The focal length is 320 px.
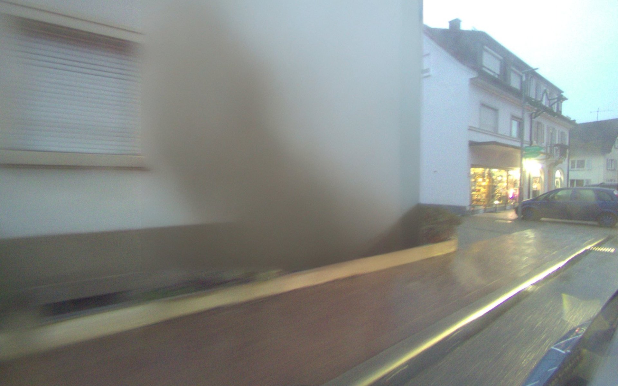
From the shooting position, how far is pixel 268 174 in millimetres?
4737

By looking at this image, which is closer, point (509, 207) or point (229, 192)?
point (229, 192)

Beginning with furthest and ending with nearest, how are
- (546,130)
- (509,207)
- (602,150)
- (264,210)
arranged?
(602,150)
(546,130)
(509,207)
(264,210)

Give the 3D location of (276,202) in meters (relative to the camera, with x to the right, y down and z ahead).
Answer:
(-0.43, 0.19, 4.83)

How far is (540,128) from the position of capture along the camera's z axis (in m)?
24.5

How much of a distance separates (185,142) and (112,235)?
1.34m

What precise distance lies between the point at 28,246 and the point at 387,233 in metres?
5.27

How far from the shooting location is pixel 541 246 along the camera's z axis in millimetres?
7908

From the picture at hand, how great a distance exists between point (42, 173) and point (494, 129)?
2080cm

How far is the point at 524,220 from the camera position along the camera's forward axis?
13777 mm

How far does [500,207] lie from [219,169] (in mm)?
19445

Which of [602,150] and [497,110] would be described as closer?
[497,110]

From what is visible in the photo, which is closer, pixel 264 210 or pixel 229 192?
pixel 229 192

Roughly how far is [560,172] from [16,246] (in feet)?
120

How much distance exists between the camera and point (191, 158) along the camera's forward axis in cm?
412

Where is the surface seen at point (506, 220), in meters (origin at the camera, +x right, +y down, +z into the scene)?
(8.66, 1.30, 13.72)

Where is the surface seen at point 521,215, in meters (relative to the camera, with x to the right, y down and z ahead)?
(9.95, 1.18, 14.67)

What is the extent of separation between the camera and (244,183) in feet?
14.9

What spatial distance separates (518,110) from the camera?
20.8 meters

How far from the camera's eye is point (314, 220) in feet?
16.9

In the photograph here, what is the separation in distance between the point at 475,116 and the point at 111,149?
17.4 metres

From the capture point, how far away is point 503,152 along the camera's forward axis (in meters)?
19.4

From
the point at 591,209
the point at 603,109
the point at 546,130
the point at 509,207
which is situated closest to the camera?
the point at 591,209
